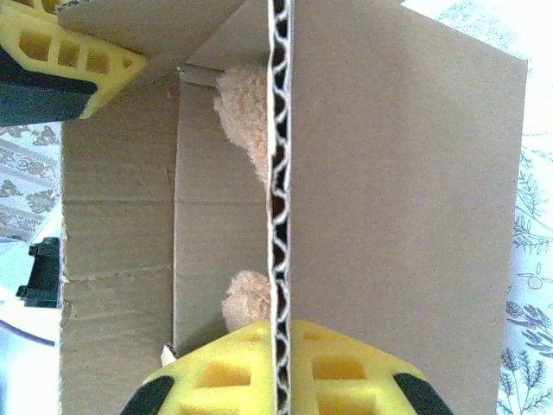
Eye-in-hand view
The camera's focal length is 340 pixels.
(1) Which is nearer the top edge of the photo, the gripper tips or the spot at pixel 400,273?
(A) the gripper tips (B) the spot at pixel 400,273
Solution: (B)
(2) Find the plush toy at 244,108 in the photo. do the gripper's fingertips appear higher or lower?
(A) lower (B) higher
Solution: (A)
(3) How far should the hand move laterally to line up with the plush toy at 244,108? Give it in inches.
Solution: left: 0.7 inches
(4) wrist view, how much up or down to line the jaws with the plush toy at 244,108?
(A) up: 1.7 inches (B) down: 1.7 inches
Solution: (A)
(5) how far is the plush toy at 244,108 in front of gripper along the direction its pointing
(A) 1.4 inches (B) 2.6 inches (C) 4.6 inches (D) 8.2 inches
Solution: (C)
